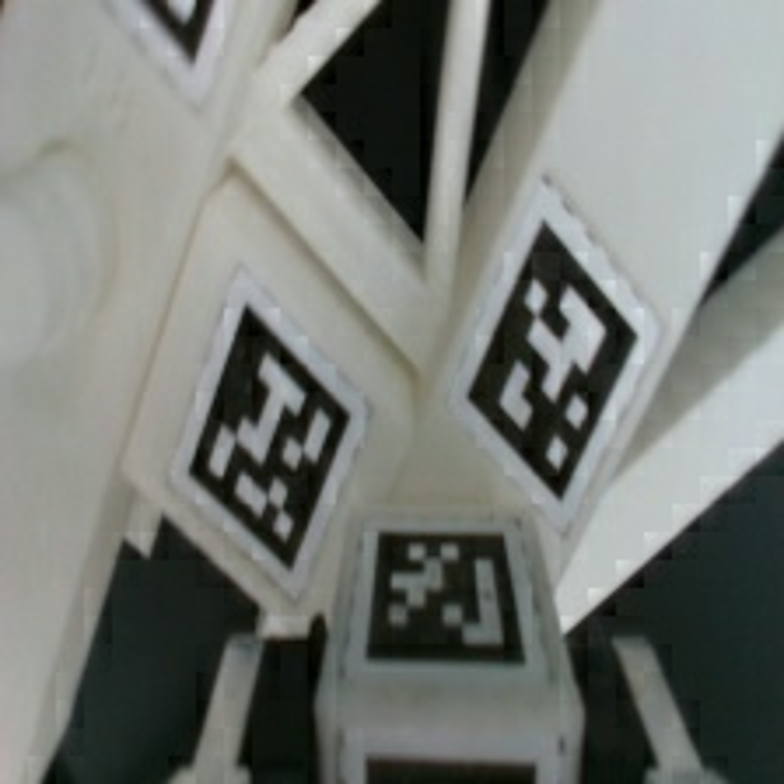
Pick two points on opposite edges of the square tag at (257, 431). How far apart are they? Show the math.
True size ≈ 2.7 cm
Edge pixels: (194, 410), (350, 462)
Apparent size = sqrt((350 - 194)^2 + (462 - 410)^2) = 164 px
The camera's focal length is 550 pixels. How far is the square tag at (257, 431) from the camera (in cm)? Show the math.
Depth = focal length * true size / apparent size = 550 * 2.7 / 164 = 9.1 cm
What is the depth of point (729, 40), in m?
0.082
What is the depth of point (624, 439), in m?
0.092
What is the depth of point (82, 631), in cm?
10.7
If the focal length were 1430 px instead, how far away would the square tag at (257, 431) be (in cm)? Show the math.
Depth = focal length * true size / apparent size = 1430 * 2.7 / 164 = 23.5 cm
